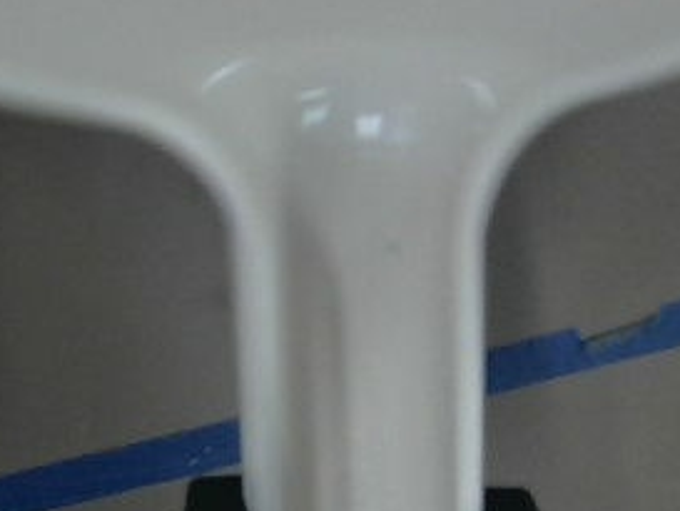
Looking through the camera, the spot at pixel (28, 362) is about 20.7 cm away.
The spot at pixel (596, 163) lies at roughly 20.9 cm from the camera.
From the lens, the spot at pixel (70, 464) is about 21.5 cm away.
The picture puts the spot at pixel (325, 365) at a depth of 14.9 cm.
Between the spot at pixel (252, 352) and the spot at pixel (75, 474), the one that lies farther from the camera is the spot at pixel (75, 474).
